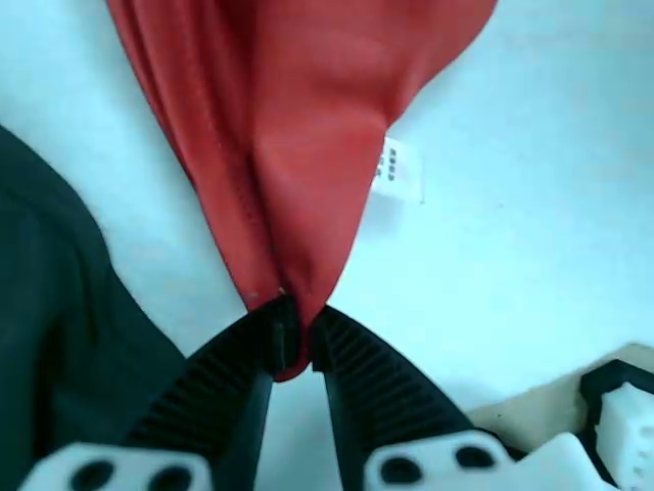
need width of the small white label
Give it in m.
0.013m.
